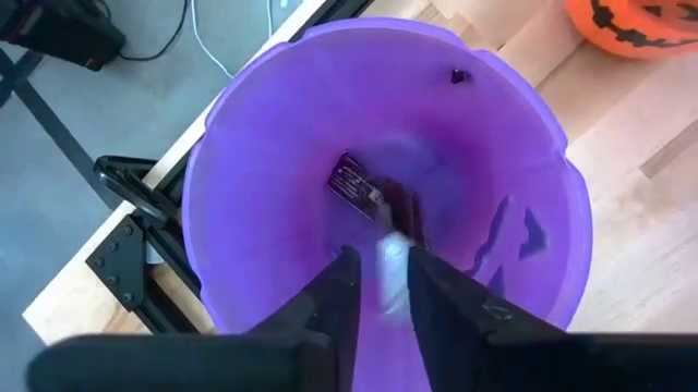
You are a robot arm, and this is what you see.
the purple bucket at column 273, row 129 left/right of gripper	left
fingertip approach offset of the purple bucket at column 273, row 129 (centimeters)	10.1
